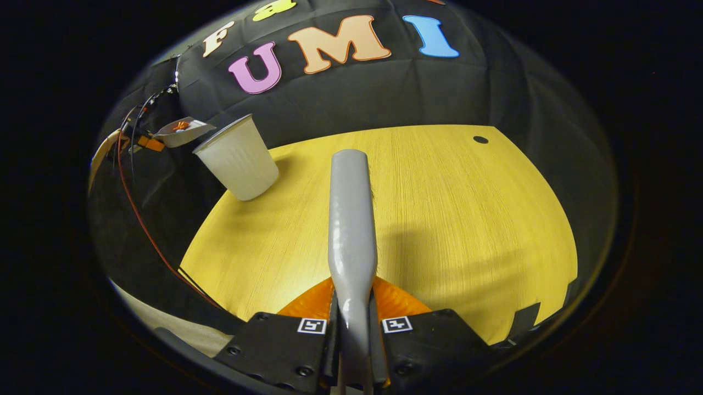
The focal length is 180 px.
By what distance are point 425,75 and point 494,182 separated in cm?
45.6

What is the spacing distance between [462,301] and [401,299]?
0.138 m

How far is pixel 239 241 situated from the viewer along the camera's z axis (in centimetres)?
31.5

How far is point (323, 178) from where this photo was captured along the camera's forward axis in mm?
400

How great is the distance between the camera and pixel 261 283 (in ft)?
0.762

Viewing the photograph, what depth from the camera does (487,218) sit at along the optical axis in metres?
0.220

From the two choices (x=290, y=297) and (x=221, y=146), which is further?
(x=221, y=146)

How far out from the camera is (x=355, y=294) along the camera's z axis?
3.60 inches

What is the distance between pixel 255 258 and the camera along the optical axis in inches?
10.73

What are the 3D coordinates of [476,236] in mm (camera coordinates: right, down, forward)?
(182, 57, 206)

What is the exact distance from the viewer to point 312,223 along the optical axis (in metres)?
0.307

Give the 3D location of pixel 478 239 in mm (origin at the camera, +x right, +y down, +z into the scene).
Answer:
(181, 62, 201)

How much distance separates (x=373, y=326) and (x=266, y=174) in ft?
1.451

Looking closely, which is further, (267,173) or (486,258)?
(267,173)

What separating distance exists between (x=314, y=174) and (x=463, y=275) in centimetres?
38.9

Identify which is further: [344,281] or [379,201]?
[379,201]

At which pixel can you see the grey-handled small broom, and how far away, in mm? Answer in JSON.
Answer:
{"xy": [351, 219], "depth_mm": 117}

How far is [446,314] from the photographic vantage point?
60 millimetres
